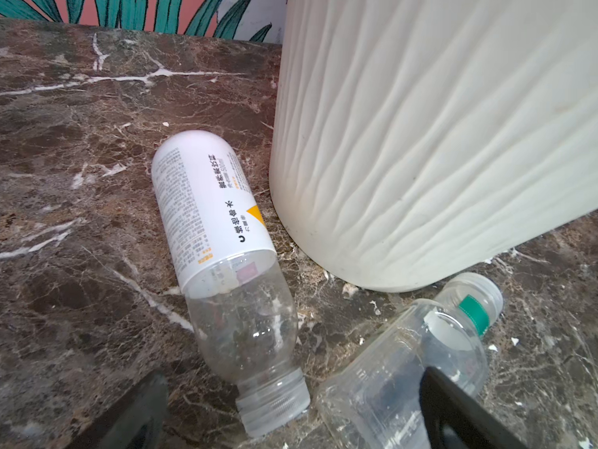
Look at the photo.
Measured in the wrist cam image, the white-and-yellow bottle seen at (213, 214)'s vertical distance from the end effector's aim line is 2 centimeters up.
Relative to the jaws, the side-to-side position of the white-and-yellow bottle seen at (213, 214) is 5 centimeters left.
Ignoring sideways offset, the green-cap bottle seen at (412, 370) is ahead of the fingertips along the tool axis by 4 centimeters.
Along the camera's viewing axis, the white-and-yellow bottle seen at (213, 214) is 16 centimeters out.
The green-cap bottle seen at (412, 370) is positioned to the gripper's right.
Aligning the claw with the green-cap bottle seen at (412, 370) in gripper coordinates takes 7 centimeters right and 5 centimeters down.
